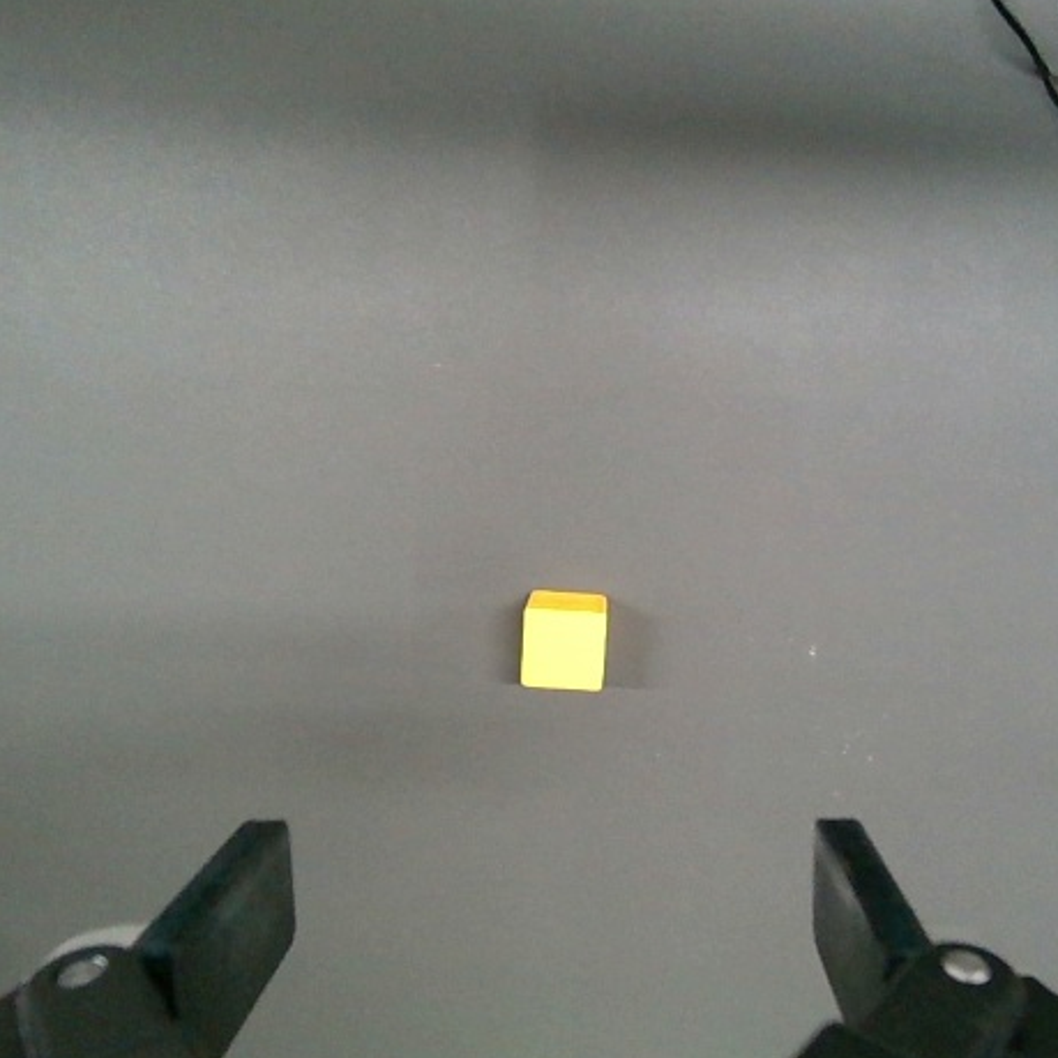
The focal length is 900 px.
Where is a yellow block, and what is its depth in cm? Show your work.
Pixel: (565, 625)
Edges: (525, 638), (605, 642)
Size in pixels = √((605 - 525)² + (642 - 638)²) = 80 px
True size ≈ 4.8 cm
Distance from the camera = focal length × true size / size in pixels = 900 × 4.8 / 80 = 54.0 cm
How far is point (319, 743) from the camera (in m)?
0.610
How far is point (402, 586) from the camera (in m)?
0.591
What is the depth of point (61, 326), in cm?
56.6
